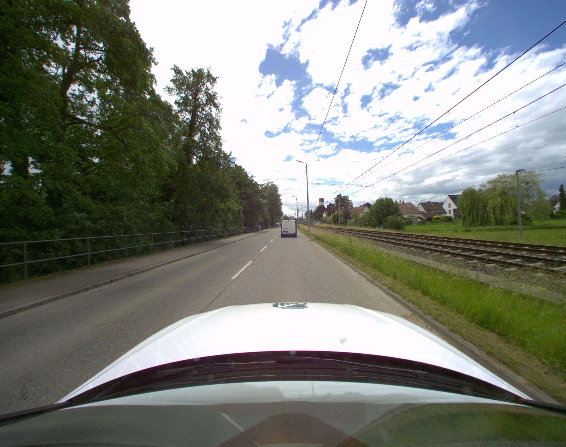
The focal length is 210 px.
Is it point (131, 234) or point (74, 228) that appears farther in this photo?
point (131, 234)

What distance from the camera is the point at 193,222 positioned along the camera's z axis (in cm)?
1762

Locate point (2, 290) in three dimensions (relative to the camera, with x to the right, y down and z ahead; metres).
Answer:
(-7.45, 1.76, 5.55)

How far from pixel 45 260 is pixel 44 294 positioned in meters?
3.26

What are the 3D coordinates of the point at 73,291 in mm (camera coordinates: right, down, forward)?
(-5346, 1702, 5303)

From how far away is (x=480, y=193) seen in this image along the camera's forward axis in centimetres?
5243

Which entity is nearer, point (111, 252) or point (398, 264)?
point (398, 264)

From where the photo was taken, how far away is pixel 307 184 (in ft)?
85.1

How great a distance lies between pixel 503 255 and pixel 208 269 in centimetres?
1140

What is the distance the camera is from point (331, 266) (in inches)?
293

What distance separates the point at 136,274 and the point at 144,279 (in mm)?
1047

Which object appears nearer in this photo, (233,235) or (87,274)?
(87,274)

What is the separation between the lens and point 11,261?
6.81 metres

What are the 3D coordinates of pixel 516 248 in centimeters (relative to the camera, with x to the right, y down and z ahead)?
(1036, 115, 954)

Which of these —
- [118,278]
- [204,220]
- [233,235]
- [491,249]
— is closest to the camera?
[118,278]

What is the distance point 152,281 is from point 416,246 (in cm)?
1235

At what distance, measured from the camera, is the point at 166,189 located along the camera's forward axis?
1785cm

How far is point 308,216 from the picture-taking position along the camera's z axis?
2596cm

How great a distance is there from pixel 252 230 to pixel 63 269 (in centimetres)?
4102

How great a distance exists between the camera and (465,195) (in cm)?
5535

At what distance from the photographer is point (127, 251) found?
10585 millimetres

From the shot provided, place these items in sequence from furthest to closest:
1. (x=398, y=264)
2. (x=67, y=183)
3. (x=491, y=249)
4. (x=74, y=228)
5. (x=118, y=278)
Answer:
(x=491, y=249) > (x=67, y=183) > (x=74, y=228) > (x=118, y=278) > (x=398, y=264)

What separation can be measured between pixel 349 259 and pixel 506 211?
61044 mm
